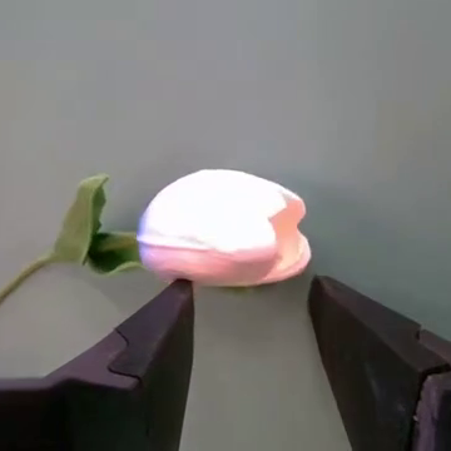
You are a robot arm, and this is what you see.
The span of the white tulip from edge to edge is four centimetres.
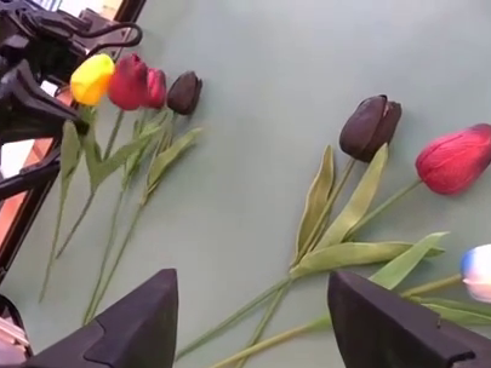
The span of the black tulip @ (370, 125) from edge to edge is three centimetres.
